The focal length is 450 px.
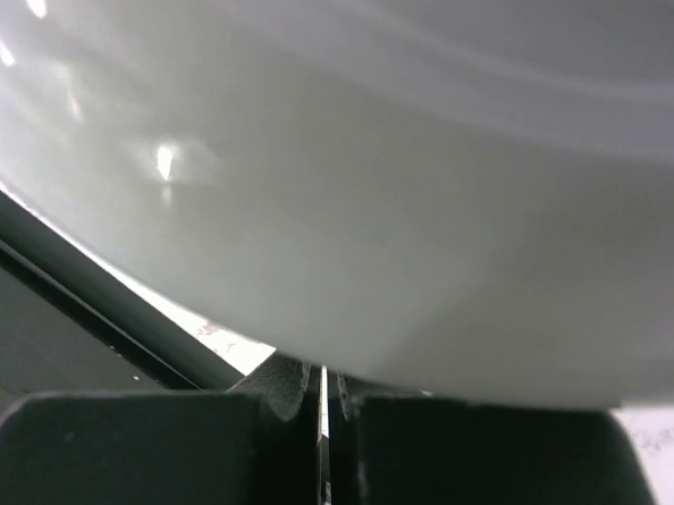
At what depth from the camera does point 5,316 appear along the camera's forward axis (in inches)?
10.76

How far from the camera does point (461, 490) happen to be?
0.030 metres

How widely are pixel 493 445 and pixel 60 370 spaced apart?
0.318 meters

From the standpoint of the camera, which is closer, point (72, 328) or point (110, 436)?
point (110, 436)

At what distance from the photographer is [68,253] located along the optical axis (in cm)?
26.9

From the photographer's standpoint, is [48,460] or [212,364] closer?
[48,460]

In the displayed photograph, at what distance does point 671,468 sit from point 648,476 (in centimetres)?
1.6

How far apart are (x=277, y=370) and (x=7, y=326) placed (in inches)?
10.67

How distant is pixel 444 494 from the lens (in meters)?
0.030

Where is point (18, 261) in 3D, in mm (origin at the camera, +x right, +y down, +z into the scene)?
(-199, 6, 272)

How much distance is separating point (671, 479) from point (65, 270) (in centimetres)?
41.3

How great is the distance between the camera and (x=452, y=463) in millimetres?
31

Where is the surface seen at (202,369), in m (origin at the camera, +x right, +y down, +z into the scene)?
(-0.087, 0.076, 0.286)

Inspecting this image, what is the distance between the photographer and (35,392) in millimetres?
283

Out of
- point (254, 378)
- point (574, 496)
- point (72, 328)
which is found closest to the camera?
point (574, 496)

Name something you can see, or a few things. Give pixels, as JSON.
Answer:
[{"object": "white shell", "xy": [402, 145]}]

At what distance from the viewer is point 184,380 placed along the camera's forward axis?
290mm

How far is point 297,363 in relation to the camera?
0.309 ft
